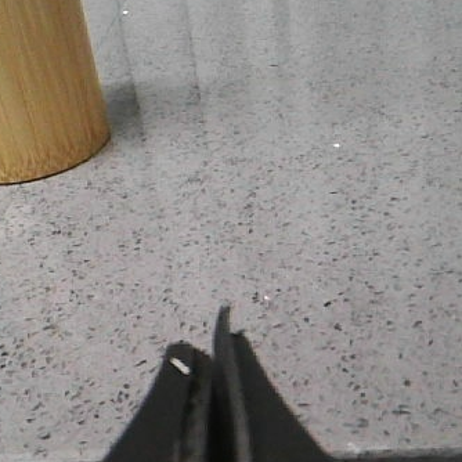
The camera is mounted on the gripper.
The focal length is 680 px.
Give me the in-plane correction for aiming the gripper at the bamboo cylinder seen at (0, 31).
left: 87mm, then up: 39mm
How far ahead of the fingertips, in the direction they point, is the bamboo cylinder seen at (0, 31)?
roughly 197mm
